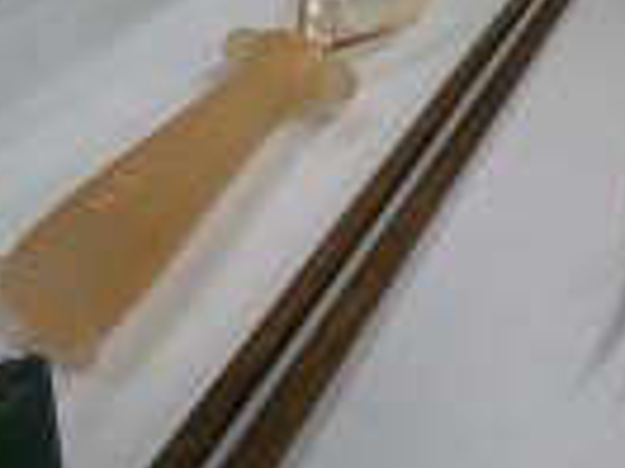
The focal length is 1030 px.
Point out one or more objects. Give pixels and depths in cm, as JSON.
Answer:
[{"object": "wooden chopsticks", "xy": [371, 295], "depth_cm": 17.1}]

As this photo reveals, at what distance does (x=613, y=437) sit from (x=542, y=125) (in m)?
0.075

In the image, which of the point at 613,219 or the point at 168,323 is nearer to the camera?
the point at 168,323

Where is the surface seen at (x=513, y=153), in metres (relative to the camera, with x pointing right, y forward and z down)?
(0.040, 0.200, -0.016)

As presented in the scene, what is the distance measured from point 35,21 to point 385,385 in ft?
0.361

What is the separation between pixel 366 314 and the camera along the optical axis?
0.553 feet

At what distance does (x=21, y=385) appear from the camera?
80 mm

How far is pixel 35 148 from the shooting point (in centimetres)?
19.4

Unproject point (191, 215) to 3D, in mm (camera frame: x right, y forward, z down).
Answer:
(-19, 173, -3)

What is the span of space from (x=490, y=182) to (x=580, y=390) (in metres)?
0.049

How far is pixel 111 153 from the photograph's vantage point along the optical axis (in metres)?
0.195

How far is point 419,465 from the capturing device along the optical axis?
0.493ft

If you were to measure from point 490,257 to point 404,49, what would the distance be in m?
0.061

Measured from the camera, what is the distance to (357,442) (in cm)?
15.3

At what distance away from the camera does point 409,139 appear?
7.85 inches

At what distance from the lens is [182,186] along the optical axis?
6.74 inches

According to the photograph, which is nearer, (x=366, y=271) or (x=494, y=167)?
(x=366, y=271)
